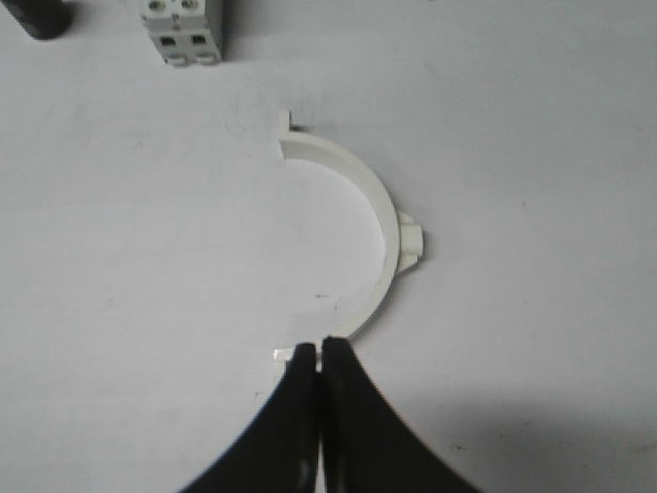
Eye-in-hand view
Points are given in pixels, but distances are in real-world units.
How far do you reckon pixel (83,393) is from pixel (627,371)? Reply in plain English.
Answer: approx 10.2 inches
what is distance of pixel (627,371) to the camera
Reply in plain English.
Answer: Approximately 10.0 inches.
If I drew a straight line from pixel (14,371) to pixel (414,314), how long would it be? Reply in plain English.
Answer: Around 7.9 inches.
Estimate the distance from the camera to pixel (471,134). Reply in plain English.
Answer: I'd say 11.7 inches.
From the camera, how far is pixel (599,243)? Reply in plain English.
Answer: About 10.8 inches from the camera.
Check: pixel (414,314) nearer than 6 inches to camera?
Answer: No
